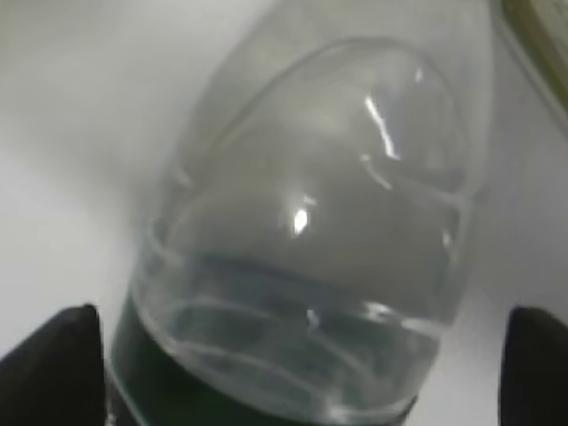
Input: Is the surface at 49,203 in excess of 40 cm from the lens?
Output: no
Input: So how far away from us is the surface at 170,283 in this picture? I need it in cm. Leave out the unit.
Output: 13.1
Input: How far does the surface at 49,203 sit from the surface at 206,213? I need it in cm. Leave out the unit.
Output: 6.5
